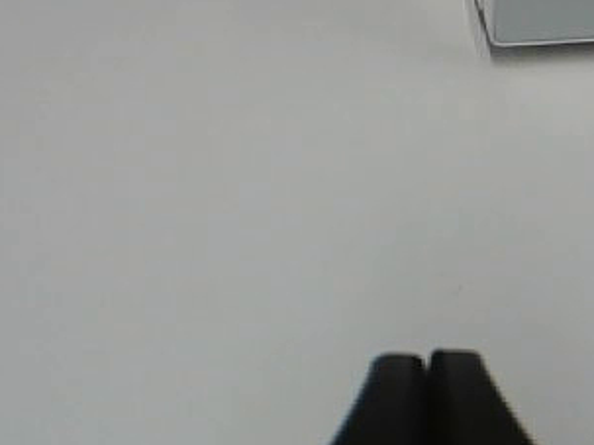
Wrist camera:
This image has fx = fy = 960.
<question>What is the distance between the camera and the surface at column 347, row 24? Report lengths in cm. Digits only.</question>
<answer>56.6</answer>
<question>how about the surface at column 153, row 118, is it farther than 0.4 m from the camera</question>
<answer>Yes.</answer>
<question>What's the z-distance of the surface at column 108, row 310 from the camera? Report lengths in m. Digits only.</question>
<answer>0.452</answer>
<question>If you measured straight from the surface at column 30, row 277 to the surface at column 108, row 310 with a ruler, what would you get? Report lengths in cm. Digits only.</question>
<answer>4.4</answer>
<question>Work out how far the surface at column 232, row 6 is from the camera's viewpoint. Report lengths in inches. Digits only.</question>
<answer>23.1</answer>
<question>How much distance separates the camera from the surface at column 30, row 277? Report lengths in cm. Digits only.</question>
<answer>47.0</answer>
